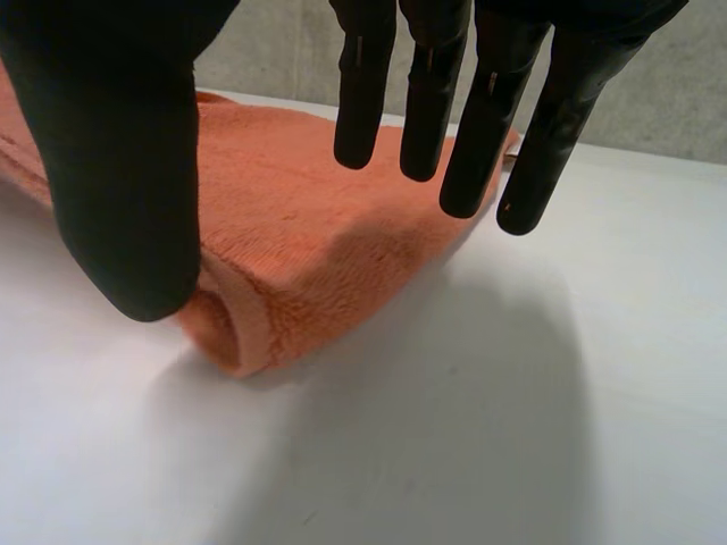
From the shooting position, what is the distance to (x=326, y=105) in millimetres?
665

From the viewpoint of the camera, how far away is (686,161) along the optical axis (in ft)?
1.802

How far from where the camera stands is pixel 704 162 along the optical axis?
0.556 metres

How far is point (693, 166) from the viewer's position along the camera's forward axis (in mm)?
527

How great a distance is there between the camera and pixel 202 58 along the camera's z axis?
692 millimetres

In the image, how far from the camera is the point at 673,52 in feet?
1.734

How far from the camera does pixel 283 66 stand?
0.664 meters

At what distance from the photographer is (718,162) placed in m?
0.561
